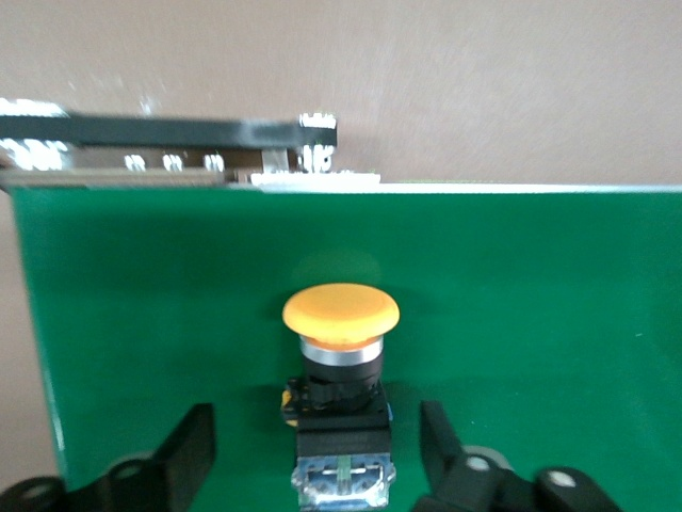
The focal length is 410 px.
In tool terms, how much left/right and up/down until the tool tip points at the long dark green conveyor belt at (533, 299)? No need to be exact. Don't use digits.
Answer: Right by eighty-five millimetres, then up by forty-seven millimetres.
How close are the fingertips to the yellow button at (341, 352), distance-wise? No need to be exact. Don't use digits.
Answer: Forty-one millimetres.
